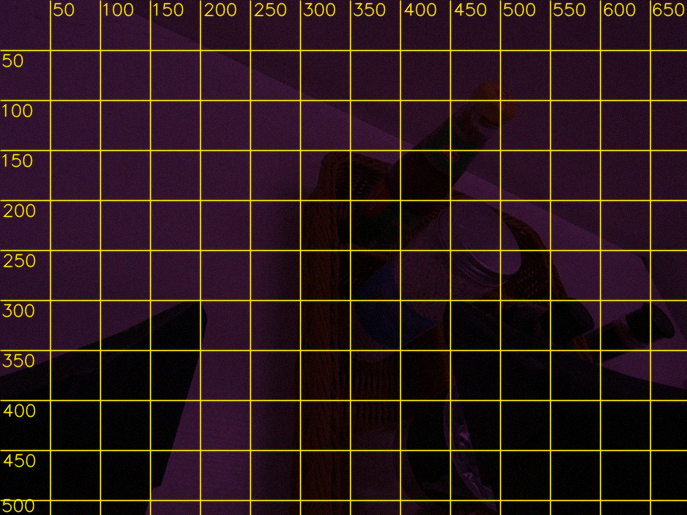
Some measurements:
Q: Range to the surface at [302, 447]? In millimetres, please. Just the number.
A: 274
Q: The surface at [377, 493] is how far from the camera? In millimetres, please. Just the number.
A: 232
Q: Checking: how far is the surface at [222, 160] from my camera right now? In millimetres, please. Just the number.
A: 408
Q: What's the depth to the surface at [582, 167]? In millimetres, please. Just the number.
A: 657
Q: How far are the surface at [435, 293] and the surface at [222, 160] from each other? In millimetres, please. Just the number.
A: 255
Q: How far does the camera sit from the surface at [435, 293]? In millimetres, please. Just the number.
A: 264
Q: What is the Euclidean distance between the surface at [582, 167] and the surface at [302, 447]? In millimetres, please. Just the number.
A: 625
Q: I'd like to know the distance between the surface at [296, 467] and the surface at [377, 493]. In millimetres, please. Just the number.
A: 64
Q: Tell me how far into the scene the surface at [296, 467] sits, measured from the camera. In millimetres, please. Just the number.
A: 273
